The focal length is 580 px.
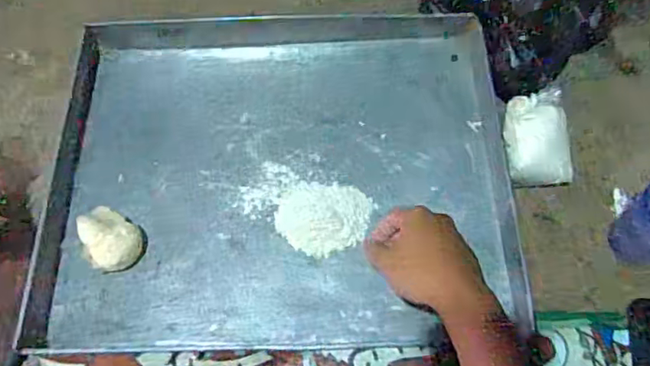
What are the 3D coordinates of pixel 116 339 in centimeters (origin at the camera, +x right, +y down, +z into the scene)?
(-21.6, 16.2, 60.7)

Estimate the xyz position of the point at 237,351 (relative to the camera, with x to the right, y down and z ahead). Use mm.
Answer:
(-90, 174, 606)

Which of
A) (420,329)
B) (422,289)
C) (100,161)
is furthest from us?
(100,161)

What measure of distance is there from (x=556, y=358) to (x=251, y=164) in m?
0.40

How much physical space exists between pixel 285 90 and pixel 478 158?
0.26 meters

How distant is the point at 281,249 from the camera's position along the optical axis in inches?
25.89

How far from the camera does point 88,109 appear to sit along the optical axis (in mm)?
718

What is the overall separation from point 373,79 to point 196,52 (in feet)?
0.77

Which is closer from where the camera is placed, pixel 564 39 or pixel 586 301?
pixel 586 301

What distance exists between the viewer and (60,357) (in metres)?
0.59

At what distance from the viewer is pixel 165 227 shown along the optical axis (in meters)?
0.68

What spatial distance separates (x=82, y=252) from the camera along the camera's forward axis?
649mm

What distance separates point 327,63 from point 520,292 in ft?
1.21

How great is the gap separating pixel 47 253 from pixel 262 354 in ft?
0.87

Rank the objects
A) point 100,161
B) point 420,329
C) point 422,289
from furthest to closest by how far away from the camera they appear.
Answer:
1. point 100,161
2. point 420,329
3. point 422,289

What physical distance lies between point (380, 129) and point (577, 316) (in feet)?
1.01

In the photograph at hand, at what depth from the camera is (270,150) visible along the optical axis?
28.05 inches

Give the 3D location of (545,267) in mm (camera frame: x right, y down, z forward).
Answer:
(264, 101, 696)

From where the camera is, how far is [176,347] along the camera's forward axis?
601 millimetres

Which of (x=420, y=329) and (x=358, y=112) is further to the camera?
(x=358, y=112)

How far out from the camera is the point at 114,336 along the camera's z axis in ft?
2.00

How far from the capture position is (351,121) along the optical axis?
72.9 cm
